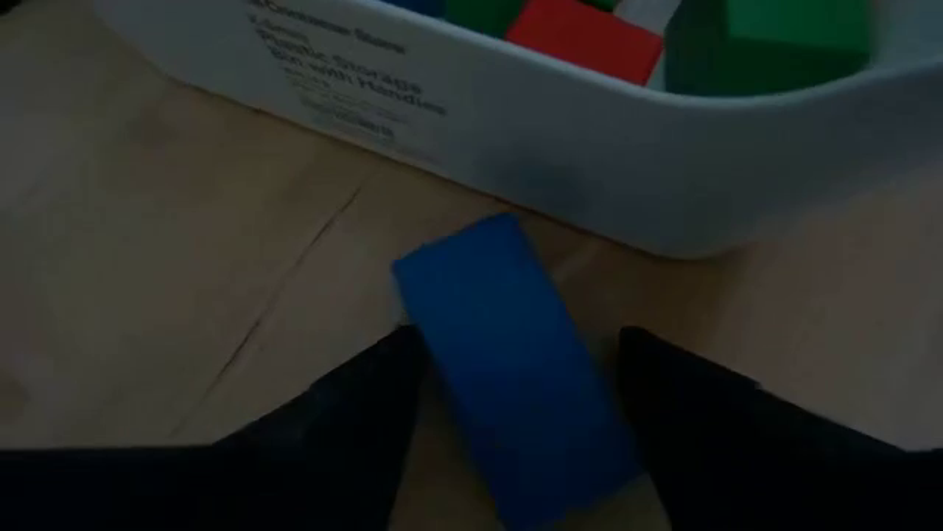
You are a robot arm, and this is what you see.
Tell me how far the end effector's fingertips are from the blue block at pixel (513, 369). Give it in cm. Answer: 2
